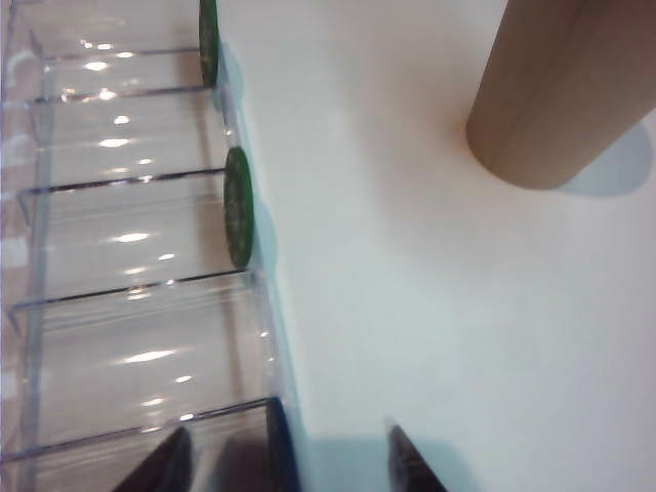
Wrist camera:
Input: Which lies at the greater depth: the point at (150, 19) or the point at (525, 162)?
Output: the point at (150, 19)
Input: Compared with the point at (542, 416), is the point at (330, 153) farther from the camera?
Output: yep
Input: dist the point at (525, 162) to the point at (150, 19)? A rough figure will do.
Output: 18 centimeters
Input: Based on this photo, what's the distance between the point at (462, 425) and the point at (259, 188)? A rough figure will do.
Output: 11 centimeters
